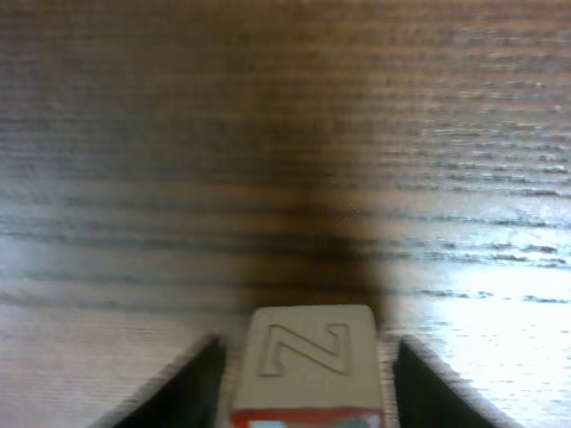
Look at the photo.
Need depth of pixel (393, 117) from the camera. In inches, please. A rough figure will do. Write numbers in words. Three inches.
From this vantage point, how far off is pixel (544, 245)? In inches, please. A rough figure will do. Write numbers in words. Three inches.
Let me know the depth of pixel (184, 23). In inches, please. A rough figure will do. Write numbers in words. Three inches.
